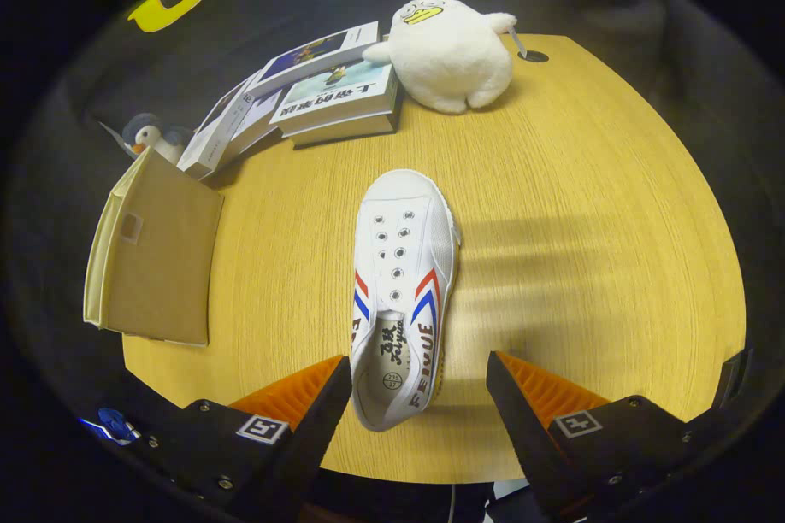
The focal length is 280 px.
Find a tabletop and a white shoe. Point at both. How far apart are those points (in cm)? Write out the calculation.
Tabletop: at (589, 214), depth ≈ 23.6 cm
White shoe: at (401, 290), depth ≈ 20.0 cm
Gap in the image plane ≈ 19.4 cm
Depth gap = 23.6 - 20.0 = 3.6 cm
Straight-line distance = √(gap in the image plane² + depth gap²) = √(19.4² + 3.6²) = 19.7 cm
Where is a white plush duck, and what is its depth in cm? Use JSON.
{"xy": [448, 51], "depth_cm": 22.8}
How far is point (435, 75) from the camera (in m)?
0.26
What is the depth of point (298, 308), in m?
0.28
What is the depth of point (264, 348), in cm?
26.9
